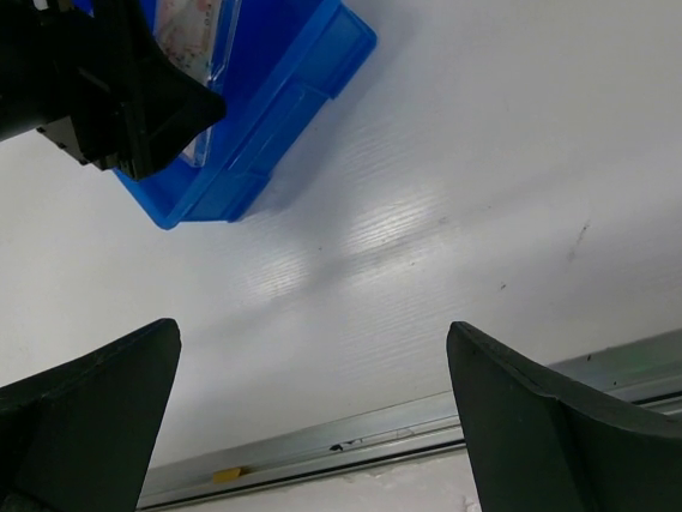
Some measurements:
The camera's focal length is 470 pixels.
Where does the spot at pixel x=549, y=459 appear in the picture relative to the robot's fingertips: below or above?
below
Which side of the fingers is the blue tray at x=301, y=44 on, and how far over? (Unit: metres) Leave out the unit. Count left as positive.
0.013
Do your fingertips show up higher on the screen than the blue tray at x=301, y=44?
no
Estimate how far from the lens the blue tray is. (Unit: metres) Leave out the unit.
0.283
